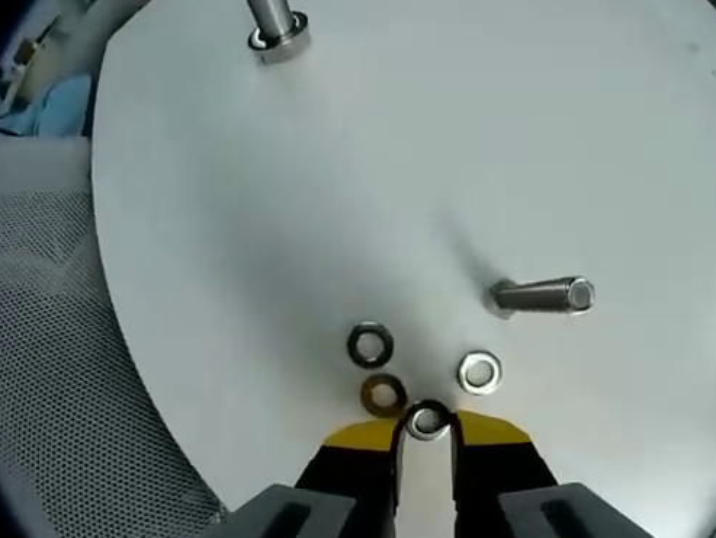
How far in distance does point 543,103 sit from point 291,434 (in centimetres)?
20.4

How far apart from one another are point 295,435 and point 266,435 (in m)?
0.015

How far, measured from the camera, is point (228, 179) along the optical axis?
0.138 metres

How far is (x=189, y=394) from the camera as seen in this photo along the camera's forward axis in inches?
5.11

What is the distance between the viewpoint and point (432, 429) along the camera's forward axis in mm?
111

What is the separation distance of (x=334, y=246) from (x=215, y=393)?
0.296 feet

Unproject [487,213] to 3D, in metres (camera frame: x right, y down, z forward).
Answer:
(0.054, -0.024, 0.120)

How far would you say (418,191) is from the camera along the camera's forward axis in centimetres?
12.5

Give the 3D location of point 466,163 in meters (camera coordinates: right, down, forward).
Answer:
(0.047, -0.047, 0.124)

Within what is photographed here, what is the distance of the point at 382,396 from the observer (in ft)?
0.383

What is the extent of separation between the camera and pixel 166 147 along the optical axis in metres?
0.149

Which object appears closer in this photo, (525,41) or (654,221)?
(654,221)

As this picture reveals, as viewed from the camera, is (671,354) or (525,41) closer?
(671,354)

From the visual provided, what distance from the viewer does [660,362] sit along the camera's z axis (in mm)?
98

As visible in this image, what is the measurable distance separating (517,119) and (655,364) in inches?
5.92

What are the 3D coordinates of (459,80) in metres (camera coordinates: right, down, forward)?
(0.047, -0.097, 0.129)

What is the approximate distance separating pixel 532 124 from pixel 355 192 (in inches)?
3.70

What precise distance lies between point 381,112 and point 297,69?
6.0 centimetres

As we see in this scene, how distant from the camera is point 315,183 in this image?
13.1 cm

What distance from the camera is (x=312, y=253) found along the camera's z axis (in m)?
0.128
